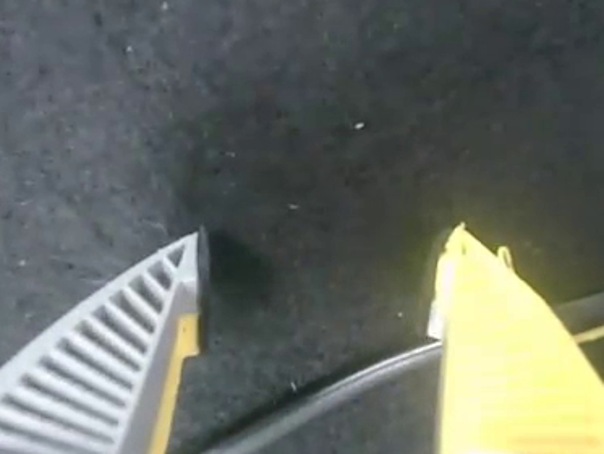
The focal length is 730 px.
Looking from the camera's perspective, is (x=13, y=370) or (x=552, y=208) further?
(x=552, y=208)

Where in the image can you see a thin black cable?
(300, 412)

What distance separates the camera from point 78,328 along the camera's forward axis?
101 millimetres

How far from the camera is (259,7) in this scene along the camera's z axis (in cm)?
11.4

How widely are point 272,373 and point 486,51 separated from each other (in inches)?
2.63

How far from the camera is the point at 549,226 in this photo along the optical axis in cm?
12.9

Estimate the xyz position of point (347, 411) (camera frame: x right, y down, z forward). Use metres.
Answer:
(0.008, 0.033, 0.138)

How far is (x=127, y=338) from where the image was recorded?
0.10 metres

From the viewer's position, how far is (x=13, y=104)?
116mm

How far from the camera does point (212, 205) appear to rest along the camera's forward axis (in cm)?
12.4

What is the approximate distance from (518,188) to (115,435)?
7.7 centimetres

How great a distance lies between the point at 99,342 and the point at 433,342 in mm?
61

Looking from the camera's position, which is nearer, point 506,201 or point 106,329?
point 106,329

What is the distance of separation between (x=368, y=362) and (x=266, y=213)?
33mm

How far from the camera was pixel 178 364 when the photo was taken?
0.11m

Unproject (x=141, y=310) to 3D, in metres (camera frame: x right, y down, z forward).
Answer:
(-0.023, 0.012, 0.105)

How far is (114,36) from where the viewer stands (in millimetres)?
114
